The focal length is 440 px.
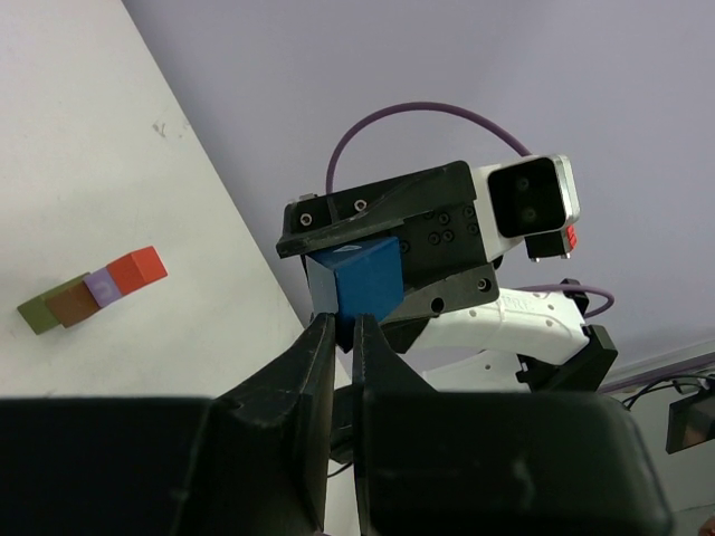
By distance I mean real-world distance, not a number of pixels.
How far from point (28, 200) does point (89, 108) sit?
176mm

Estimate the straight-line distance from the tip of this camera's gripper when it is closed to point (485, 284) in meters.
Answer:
0.140

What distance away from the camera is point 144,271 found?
367mm

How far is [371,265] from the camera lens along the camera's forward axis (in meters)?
0.174

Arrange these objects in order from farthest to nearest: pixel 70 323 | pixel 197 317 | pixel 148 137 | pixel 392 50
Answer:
pixel 392 50, pixel 148 137, pixel 197 317, pixel 70 323

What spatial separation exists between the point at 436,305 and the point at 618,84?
0.610 m

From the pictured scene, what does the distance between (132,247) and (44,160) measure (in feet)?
0.426

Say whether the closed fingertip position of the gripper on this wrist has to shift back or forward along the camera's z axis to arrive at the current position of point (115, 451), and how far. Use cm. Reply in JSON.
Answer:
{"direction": "back", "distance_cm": 11.1}

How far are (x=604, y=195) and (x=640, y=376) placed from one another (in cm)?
33.6

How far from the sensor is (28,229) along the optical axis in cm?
42.6

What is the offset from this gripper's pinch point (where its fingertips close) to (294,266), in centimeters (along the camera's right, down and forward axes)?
(-12.7, -3.4, 68.8)

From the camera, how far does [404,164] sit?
743mm

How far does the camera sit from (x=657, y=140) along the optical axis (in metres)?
0.671

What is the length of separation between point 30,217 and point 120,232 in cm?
10.4

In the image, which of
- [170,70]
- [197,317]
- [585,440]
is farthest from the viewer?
[170,70]

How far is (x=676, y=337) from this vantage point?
0.770m

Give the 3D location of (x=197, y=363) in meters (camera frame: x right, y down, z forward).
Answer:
(-0.217, 0.119, 0.561)

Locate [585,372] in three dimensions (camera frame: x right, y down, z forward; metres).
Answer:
(0.234, 0.107, 0.456)

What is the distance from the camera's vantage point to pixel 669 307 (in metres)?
0.753

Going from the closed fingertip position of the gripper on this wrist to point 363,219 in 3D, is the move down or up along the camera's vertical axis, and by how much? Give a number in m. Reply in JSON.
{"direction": "up", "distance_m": 0.050}

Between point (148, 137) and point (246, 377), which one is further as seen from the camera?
point (148, 137)

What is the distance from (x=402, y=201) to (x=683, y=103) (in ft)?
2.176

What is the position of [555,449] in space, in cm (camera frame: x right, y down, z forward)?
(1.4, 1.3, 3.1)

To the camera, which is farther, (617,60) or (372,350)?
(617,60)

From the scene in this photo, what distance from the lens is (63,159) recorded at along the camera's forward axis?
49.3 cm

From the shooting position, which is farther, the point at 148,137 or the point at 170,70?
the point at 170,70

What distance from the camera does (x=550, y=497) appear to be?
0.097ft
